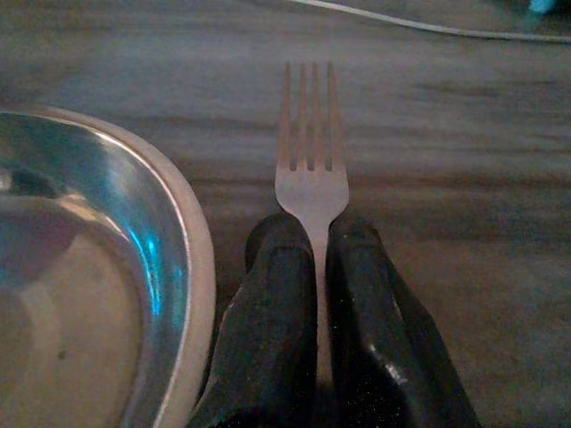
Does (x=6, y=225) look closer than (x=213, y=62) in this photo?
Yes

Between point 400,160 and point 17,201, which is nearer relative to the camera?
point 17,201

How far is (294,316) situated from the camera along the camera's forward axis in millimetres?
61

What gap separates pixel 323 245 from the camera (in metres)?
0.095

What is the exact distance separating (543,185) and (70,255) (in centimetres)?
18.6

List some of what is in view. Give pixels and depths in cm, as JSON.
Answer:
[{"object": "fork", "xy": [310, 152], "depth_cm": 13.4}]

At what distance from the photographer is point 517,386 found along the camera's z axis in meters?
0.097

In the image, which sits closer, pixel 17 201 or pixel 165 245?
pixel 165 245

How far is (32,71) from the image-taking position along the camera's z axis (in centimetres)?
20.1

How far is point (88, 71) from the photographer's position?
0.203m

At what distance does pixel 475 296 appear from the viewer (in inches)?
4.52

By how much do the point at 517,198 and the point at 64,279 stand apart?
0.556ft

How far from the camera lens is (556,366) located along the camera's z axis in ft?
0.330

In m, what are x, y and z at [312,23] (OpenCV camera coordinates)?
(0.019, -0.133, 0.256)

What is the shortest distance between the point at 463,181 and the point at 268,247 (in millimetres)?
113

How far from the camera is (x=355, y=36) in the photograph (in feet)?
0.811

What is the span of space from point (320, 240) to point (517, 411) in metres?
0.067

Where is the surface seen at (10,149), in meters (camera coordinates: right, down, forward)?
(-0.091, -0.020, 0.118)
